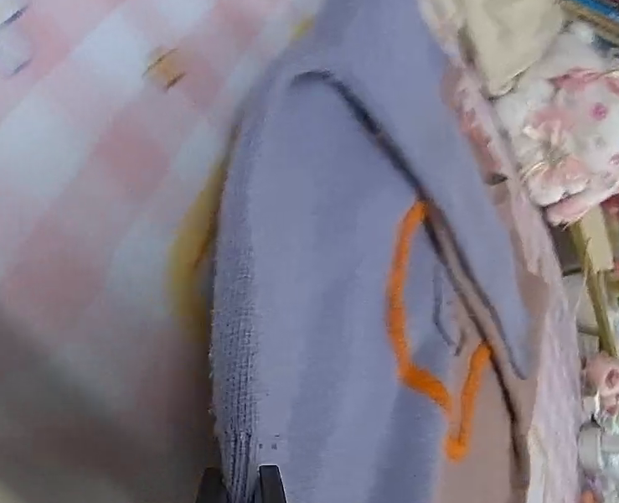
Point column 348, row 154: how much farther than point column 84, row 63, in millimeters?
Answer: 90 mm
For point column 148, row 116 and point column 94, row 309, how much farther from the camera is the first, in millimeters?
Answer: 35 mm
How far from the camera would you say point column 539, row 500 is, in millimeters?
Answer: 548 mm
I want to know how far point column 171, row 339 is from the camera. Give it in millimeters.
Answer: 189 mm
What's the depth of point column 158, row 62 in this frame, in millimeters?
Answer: 212 mm
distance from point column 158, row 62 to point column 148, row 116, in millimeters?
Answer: 24 mm
